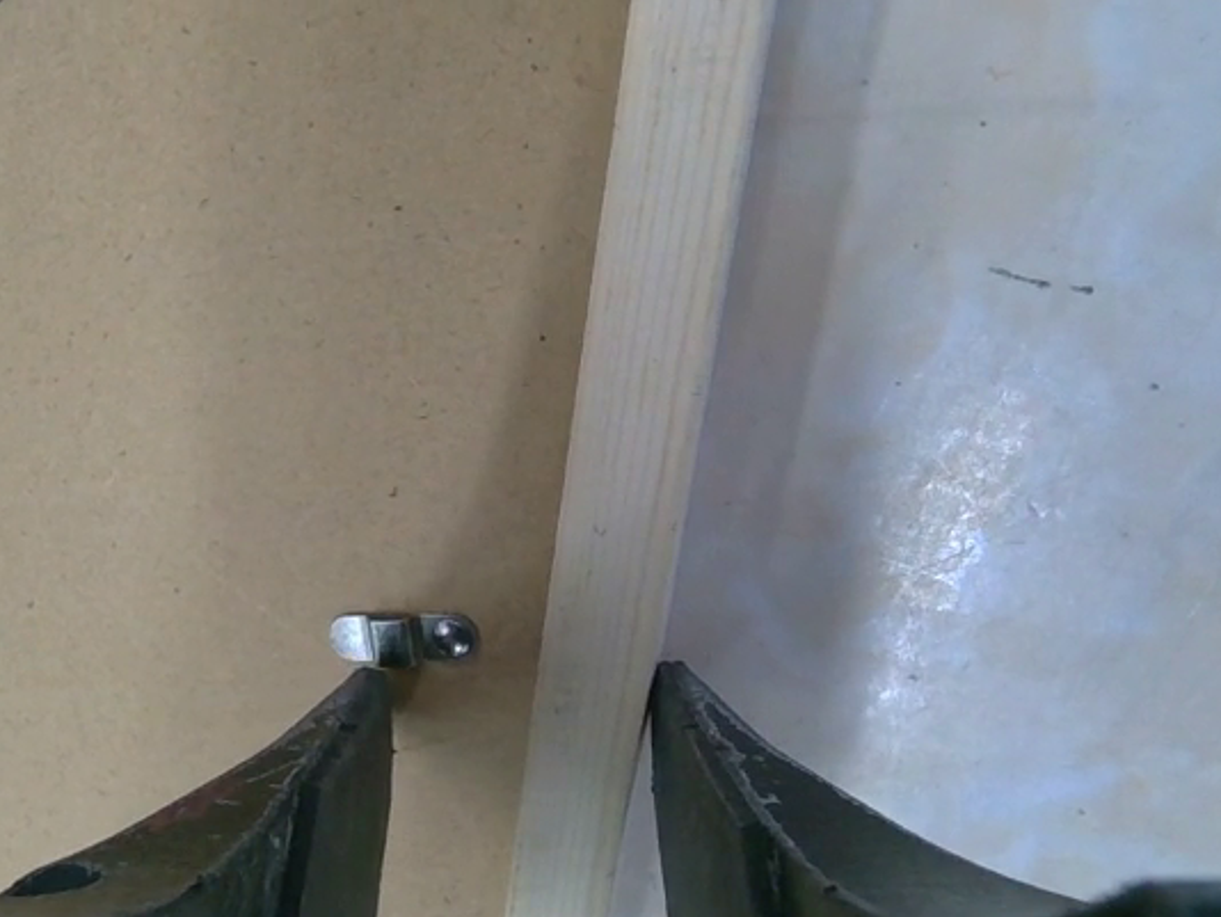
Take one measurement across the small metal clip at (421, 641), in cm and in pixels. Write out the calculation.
Physical size ≈ 2.3 cm
Endpoints: (330, 641), (476, 641)
Apparent size = 476 - 330 = 146 px
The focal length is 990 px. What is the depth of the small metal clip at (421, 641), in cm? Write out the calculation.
Depth = focal length · physical size / apparent size = 990 · 2.3 / 146 = 15.6 cm
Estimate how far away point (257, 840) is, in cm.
8.2
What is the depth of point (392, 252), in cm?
14.0
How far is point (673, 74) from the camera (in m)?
0.12
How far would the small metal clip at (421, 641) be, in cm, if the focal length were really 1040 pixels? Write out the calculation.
Depth = focal length · physical size / apparent size = 1040 · 2.3 / 146 = 16.4 cm
